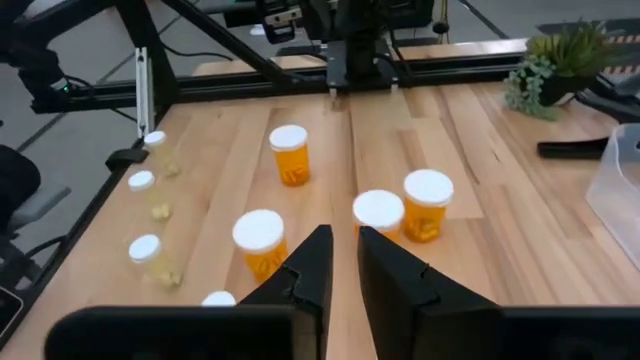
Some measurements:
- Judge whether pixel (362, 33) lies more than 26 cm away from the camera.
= yes
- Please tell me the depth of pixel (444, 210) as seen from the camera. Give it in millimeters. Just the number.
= 306
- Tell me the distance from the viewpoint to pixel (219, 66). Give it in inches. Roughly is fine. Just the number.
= 27
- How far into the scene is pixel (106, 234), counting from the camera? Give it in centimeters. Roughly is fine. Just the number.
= 38
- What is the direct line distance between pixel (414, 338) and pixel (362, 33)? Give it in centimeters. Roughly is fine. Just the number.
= 54
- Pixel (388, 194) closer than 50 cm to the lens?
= yes
